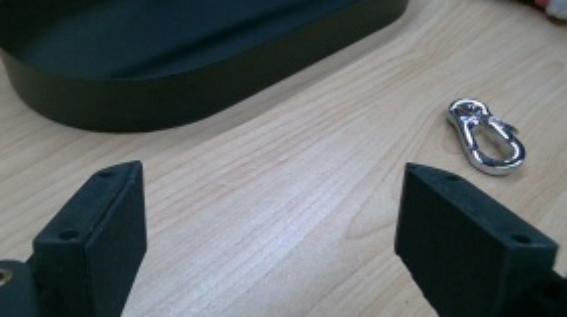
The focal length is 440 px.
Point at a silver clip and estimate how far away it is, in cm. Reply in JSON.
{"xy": [469, 115], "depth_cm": 21.3}
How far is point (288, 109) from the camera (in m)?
0.227
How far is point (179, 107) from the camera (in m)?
0.208
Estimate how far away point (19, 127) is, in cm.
21.2
